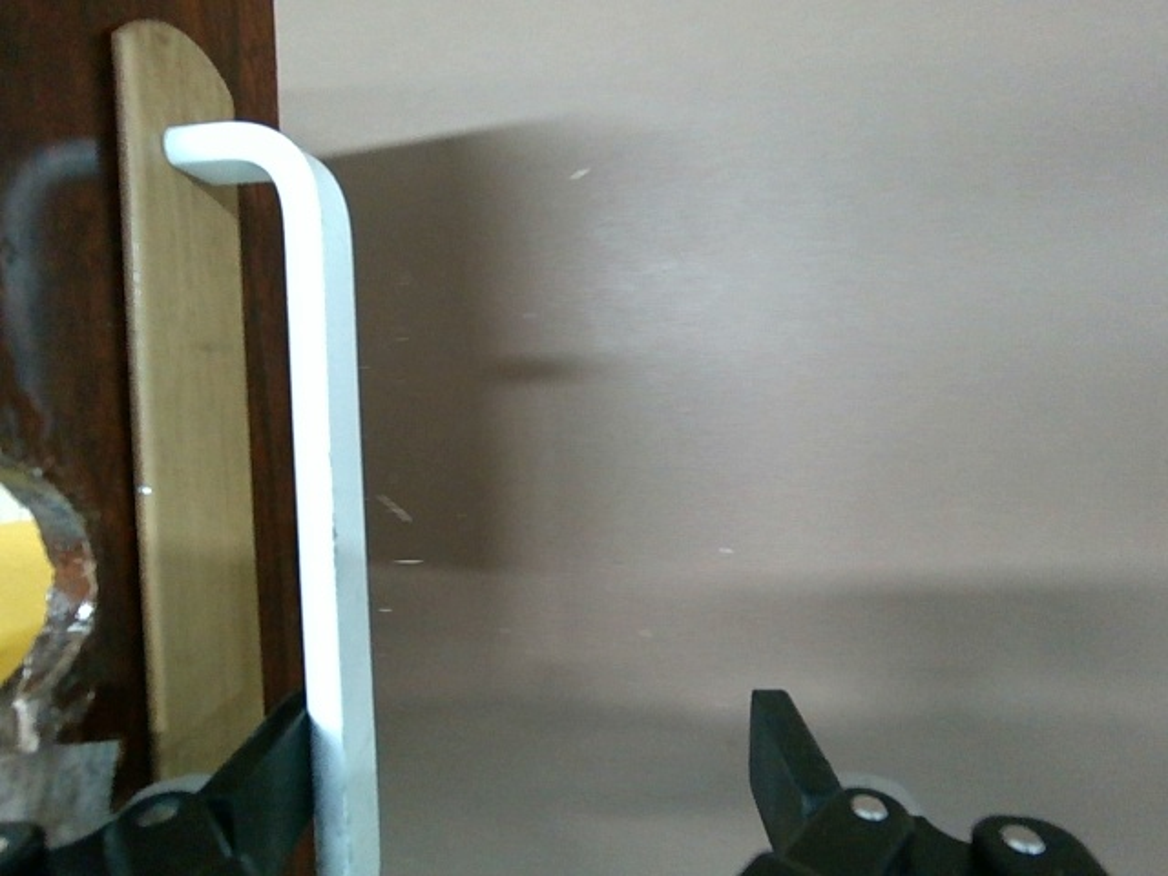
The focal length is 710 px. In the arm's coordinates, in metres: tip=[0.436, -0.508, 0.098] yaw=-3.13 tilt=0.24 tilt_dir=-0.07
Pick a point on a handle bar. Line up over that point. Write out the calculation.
Handle bar: at (338, 548)
Where the gripper would land: (631, 589)
Error right in the image ≈ -0.026 m
Error up in the image ≈ 0.046 m
Image right, in the arm's axes = (cos(yaw), sin(yaw)) = (cos(-3.13), sin(-3.13)) = (-1.000, -0.012)
Image up, in the arm's axes = (-sin(yaw), cos(yaw)) = (0.012, -1.000)
Move = error right * image right + error up * image up = -0.026 * (-1.000, -0.012) + 0.046 * (0.012, -1.000) = (0.027, -0.046) m
Target = tip + move = (0.436, -0.508) + (0.027, -0.046) = (0.463, -0.554) m
Distance to move = sqrt(0.027^2 + (-0.046)^2) = 0.053 m
Lined up to begin with (within 0.02 m)? 0.053 >= 0.02, so no
